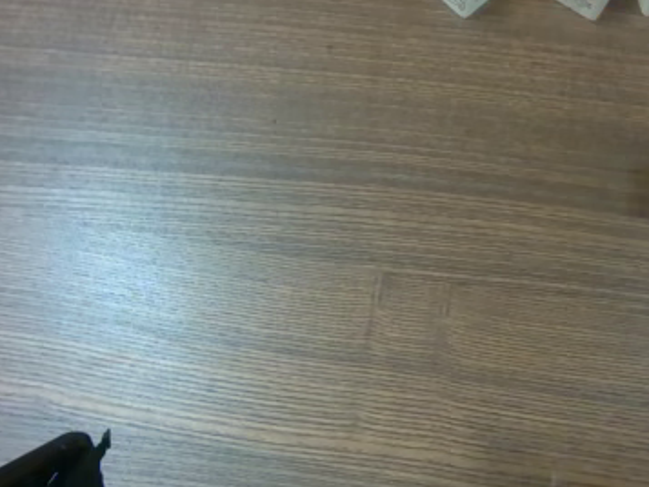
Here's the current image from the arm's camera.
Point (39, 106) and point (464, 357): which is further from the camera? Answer: point (39, 106)
Distance from point (39, 106) to point (466, 24) (cm)? Answer: 24.8cm
What distance is point (11, 102) from the camera at (cm)? Answer: 35.8cm
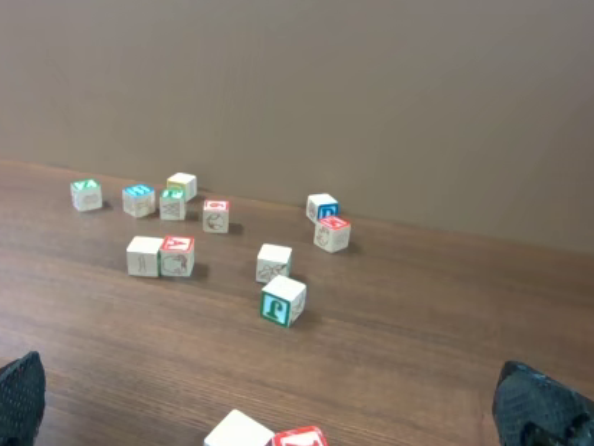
Point (230, 124) and point (550, 358): which is further from the camera? Answer: point (230, 124)
Distance from point (550, 358) to point (217, 331) (cm)? Answer: 28.3cm
What distance is point (217, 331) from the camera at (cm)? Answer: 39.6cm
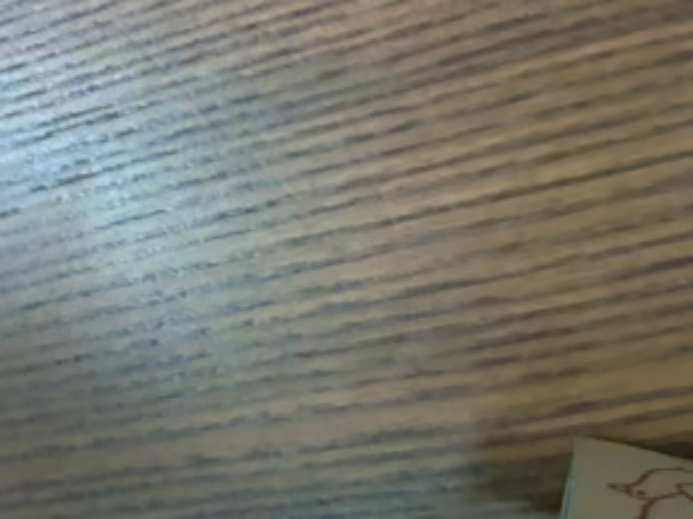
Distance from point (22, 360) to point (1, 517) (cm)? Answer: 2.8cm
What distance is point (22, 252) from the camera at (cm)? Answer: 12.7cm
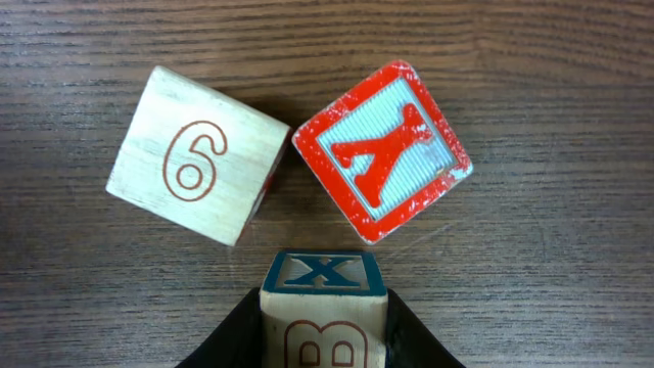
Distance from point (204, 177) to point (102, 317) (cm)? Answer: 7.2cm
What distance is point (322, 316) from the camera at (cm)? Answer: 7.5cm
